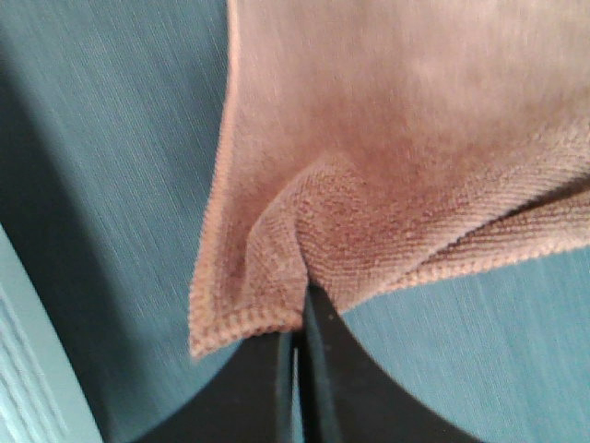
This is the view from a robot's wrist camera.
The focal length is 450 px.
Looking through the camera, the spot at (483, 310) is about 25 cm away.
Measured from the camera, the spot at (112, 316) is 25 cm away.
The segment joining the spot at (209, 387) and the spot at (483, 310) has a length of 22 cm.
